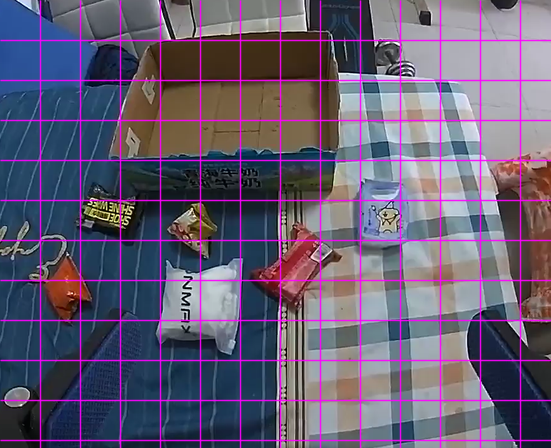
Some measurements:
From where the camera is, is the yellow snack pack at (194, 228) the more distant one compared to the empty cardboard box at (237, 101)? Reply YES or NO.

NO

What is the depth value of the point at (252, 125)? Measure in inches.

about 25.8 in

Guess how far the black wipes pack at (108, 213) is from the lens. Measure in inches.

about 23.5 in

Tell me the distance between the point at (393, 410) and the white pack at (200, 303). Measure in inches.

about 11.3 in

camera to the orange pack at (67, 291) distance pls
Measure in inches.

about 20.6 in

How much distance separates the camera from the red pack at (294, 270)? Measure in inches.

about 20.6 in

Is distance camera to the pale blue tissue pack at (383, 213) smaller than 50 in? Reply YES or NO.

YES

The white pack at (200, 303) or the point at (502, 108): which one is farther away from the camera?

the point at (502, 108)

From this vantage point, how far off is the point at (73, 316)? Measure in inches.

about 21.2 in

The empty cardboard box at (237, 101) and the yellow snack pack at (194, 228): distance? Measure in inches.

about 10.6 in

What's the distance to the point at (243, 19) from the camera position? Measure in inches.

about 48.5 in

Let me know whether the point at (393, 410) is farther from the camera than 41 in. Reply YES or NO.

NO

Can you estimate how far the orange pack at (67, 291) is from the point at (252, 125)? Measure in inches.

about 15.9 in

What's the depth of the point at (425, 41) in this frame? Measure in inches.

about 66.9 in

